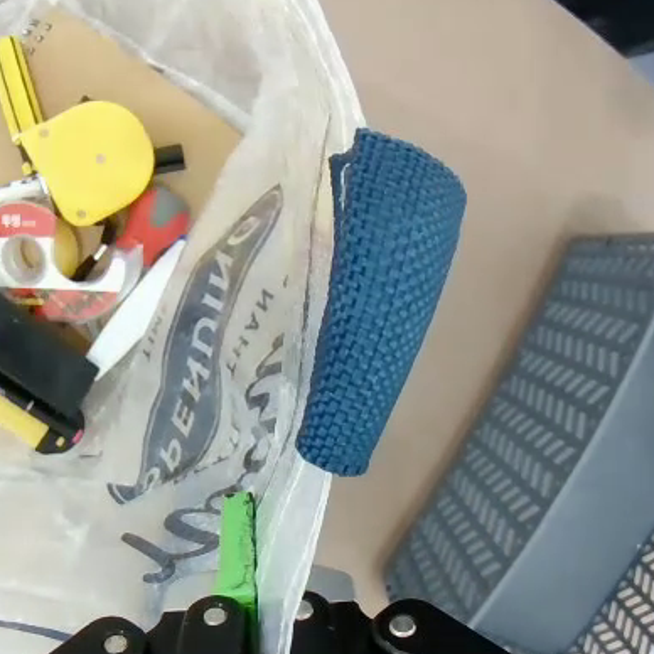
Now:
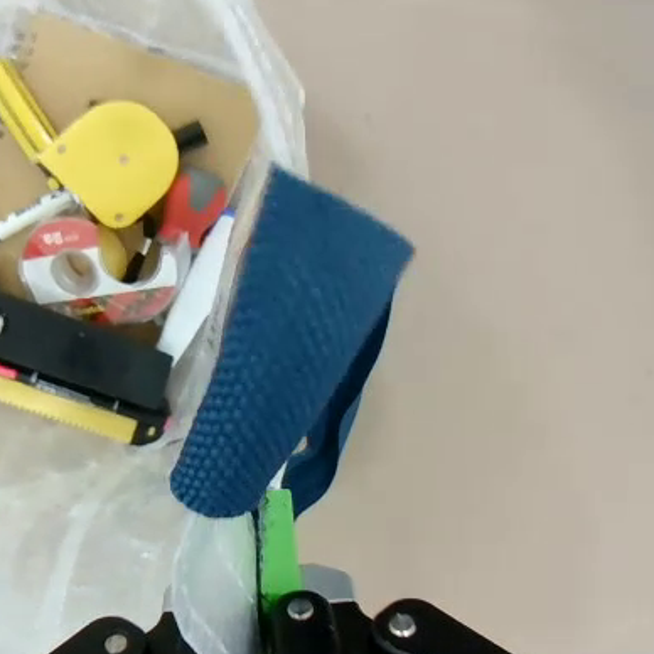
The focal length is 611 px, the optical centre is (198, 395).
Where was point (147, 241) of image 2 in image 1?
[102, 247]
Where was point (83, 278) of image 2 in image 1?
[31, 270]
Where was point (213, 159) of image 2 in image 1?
[184, 184]
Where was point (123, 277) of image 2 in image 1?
[71, 276]
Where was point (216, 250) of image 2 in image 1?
[165, 270]
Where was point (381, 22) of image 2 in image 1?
[384, 113]
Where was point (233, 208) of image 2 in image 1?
[189, 234]
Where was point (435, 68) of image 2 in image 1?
hidden
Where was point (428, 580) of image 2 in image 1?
out of view
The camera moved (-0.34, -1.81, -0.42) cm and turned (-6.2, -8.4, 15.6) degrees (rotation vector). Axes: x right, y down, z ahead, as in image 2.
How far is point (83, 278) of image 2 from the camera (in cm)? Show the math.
In image 1: (31, 270)
Lens distortion: too large to triangulate
Depth by eye ≈ 30.3 cm
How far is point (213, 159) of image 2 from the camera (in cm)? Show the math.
In image 1: (184, 184)
Lens distortion: too large to triangulate
Depth by eye ≈ 29.8 cm
